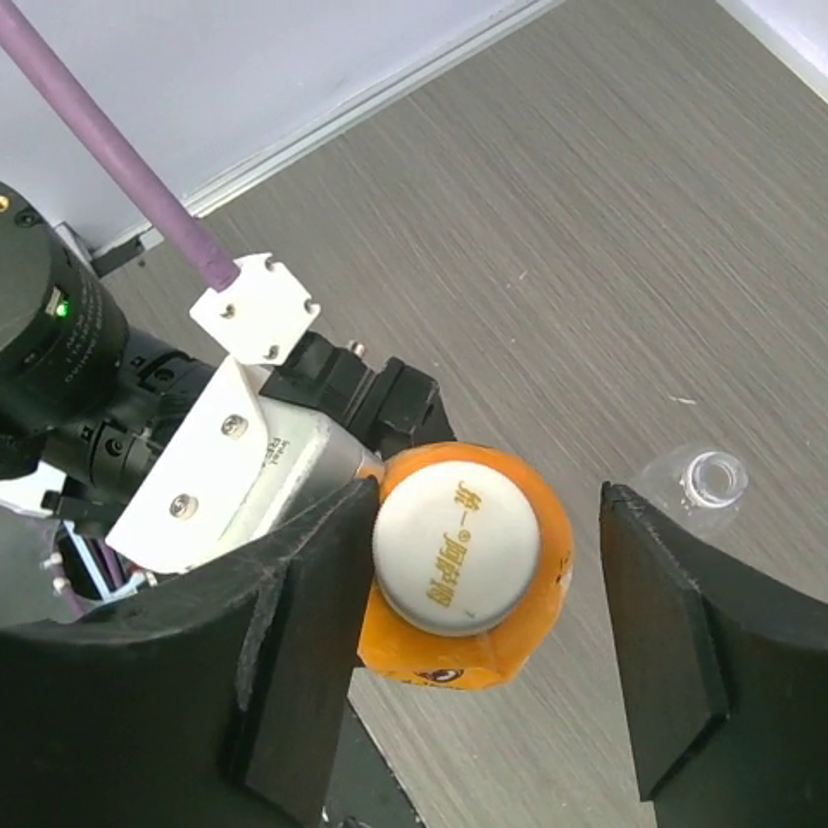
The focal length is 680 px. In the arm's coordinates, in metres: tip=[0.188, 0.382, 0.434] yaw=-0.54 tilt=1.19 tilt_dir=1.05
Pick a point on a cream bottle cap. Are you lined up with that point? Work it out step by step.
Cream bottle cap: at (457, 545)
Going straight down, the gripper lands at: (478, 494)
Gap right in the image ≈ -0.003 m
Gap up in the image ≈ -0.012 m
Image right, in the arm's axes = (cos(yaw), sin(yaw)) = (cos(-0.54), sin(-0.54)) = (0.858, -0.514)
Image up, in the arm's axes = (-sin(yaw), cos(yaw)) = (0.514, 0.858)
Move = gap right · image right + gap up · image up = -0.003 · (0.858, -0.514) + (-0.012) · (0.514, 0.858) = (-0.009, -0.009) m
New position = tip + move = (0.188, 0.382) + (-0.009, -0.009) = (0.179, 0.373) m
Length of the move = √((-0.009)² + (-0.009)²) = 0.013 m
Lined up (within 0.02 m)? 0.013 < 0.02, so yes
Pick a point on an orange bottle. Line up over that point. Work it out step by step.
Orange bottle: at (532, 611)
Going straight down, the gripper lands at: (478, 494)
Gap right in the image ≈ 0.012 m
Gap up in the image ≈ -0.024 m
Image right, in the arm's axes = (cos(yaw), sin(yaw)) = (cos(-0.54), sin(-0.54)) = (0.858, -0.514)
Image up, in the arm's axes = (-sin(yaw), cos(yaw)) = (0.514, 0.858)
Move = gap right · image right + gap up · image up = 0.012 · (0.858, -0.514) + (-0.024) · (0.514, 0.858) = (-0.002, -0.027) m
New position = tip + move = (0.188, 0.382) + (-0.002, -0.027) = (0.186, 0.355) m
Length of the move = √((-0.002)² + (-0.027)²) = 0.027 m
Lined up before moving (within 0.02 m)? 0.027 ≥ 0.02, so no
